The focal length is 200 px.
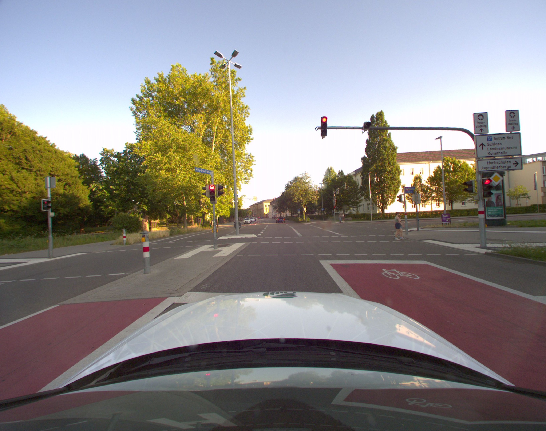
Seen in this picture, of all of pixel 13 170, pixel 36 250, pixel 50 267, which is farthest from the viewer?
pixel 13 170

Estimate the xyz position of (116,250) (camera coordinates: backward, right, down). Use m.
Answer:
(-12.90, -10.14, 2.25)

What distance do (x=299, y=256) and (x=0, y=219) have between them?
1388 inches

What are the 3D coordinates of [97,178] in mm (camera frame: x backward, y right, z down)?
(-45235, -39695, -7871)

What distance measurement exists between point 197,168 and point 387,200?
39.1m

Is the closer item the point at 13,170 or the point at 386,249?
the point at 386,249

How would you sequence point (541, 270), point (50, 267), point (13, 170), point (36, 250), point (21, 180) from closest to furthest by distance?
point (541, 270) < point (50, 267) < point (36, 250) < point (21, 180) < point (13, 170)

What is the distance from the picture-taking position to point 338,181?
151 feet

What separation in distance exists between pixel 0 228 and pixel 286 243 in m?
33.0

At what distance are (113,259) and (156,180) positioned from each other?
17.5m

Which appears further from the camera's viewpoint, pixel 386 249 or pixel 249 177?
pixel 249 177

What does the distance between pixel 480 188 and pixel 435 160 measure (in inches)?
1638

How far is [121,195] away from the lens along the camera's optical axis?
133 feet

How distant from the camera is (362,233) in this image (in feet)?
52.9

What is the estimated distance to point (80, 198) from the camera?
28252 mm

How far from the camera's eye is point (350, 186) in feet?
146

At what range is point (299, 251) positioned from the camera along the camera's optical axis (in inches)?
345

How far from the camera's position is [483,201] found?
1735cm

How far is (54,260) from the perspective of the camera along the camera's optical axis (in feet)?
34.6

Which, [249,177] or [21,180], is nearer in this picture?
[21,180]

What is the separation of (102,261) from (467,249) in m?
15.8

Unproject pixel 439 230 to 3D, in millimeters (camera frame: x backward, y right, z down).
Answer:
(-16592, 13239, 1272)

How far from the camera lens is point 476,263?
6.26m
